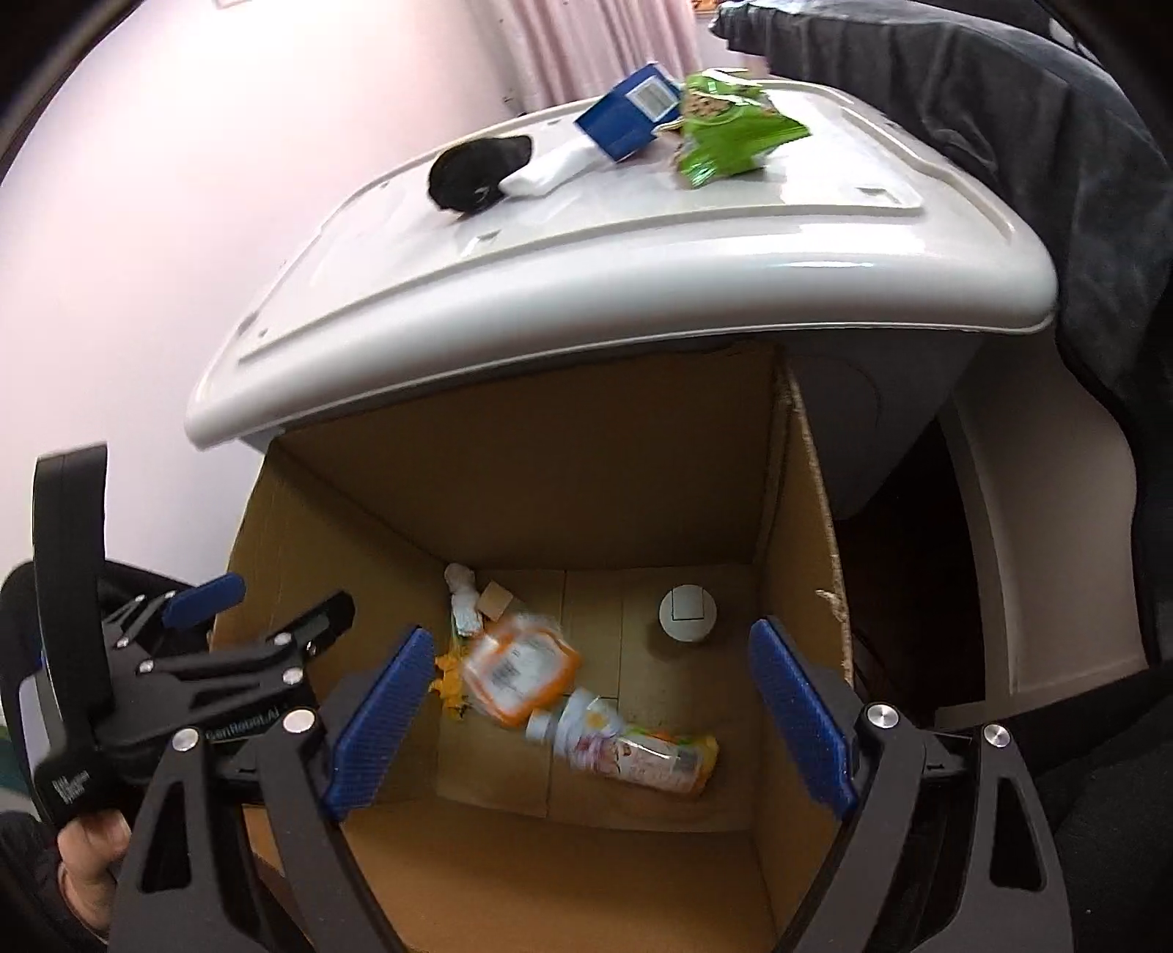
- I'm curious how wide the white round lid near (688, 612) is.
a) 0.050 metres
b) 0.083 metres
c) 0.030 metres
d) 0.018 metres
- a
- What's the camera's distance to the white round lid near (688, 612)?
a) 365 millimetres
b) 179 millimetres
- a
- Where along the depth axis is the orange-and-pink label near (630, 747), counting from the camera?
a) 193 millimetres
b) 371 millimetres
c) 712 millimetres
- b
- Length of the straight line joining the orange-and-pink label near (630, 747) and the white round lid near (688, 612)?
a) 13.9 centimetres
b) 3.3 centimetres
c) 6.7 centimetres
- a
